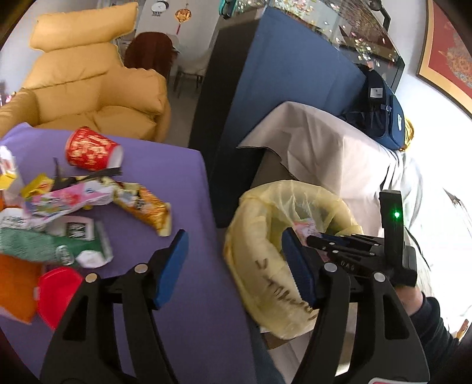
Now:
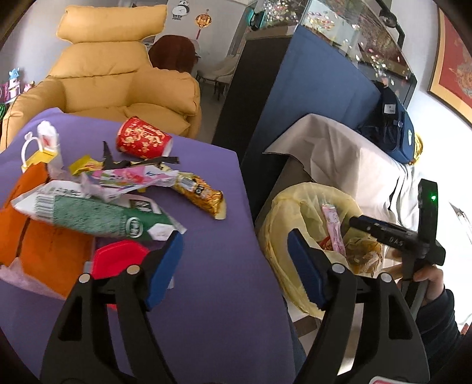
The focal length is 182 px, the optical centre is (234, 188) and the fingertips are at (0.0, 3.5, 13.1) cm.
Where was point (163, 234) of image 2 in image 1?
[92, 261]
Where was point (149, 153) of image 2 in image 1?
[97, 165]
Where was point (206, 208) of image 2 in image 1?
[150, 224]
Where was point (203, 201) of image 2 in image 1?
[145, 216]
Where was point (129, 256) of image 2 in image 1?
[67, 283]
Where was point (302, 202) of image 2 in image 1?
[271, 204]
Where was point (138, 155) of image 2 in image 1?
[87, 168]
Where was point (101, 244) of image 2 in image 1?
[46, 270]
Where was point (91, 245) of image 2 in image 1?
[41, 271]
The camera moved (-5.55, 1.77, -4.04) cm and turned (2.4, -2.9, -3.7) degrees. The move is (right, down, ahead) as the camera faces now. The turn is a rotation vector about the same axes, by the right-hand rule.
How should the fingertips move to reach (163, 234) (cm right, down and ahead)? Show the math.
Same point in image 1: (92, 261)
Lens distortion: too large to triangulate
Depth by eye ≈ 15.4 cm
Right of the camera ≈ -6.5 cm
Down from the camera ≈ 4.2 cm
From the fingertips = (right, down, depth) - fingertips = (-6.5, 4.2, 15.4) - (0.0, 3.5, 13.1) = (-6.5, 0.7, 2.3) cm
Would the fingertips close on that exact spot? no
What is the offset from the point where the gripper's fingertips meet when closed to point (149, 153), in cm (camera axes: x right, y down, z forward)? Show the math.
Same point in image 1: (97, 165)
Lens distortion: too large to triangulate
Depth by eye ≈ 25.5 cm
Right of the camera ≈ -13.1 cm
Down from the camera ≈ -5.4 cm
From the fingertips = (right, down, depth) - fingertips = (-13.1, -5.4, 25.5) - (0.0, 3.5, 13.1) = (-13.1, -8.9, 12.4) cm
Would the fingertips close on that exact spot? no
